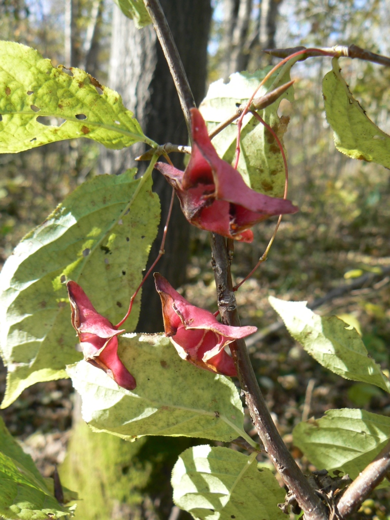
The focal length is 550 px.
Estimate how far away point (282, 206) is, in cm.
7.0
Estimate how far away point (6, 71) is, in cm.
8.9
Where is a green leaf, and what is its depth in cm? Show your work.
Location: (159, 395)
Edge pixels: (71, 380), (241, 411)
Apparent size = sqrt((241 - 71)**2 + (411 - 380)**2) = 173 px
True size ~ 3.0 cm
Depth = focal length * true size / apparent size = 550 * 3.0 / 173 = 9.5 cm
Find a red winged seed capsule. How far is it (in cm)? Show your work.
Location: (219, 190)
Edge pixels: (158, 162), (253, 224)
Apparent size = sqrt((253 - 158)**2 + (224 - 162)**2) = 113 px
True size ~ 1.5 cm
Depth = focal length * true size / apparent size = 550 * 1.5 / 113 = 7.3 cm
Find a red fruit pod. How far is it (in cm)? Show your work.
Location: (98, 337)
Edge pixels: (67, 282), (127, 389)
Apparent size = sqrt((127 - 67)**2 + (389 - 282)**2) = 123 px
True size ~ 2.0 cm
Depth = focal length * true size / apparent size = 550 * 2.0 / 123 = 8.9 cm
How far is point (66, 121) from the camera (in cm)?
9.3
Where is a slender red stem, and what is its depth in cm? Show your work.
Location: (154, 263)
Edge pixels: (118, 327), (171, 163)
Apparent size = sqrt((171 - 118)**2 + (327 - 163)**2) = 172 px
True size ~ 3.1 cm
Depth = focal length * true size / apparent size = 550 * 3.1 / 172 = 9.9 cm
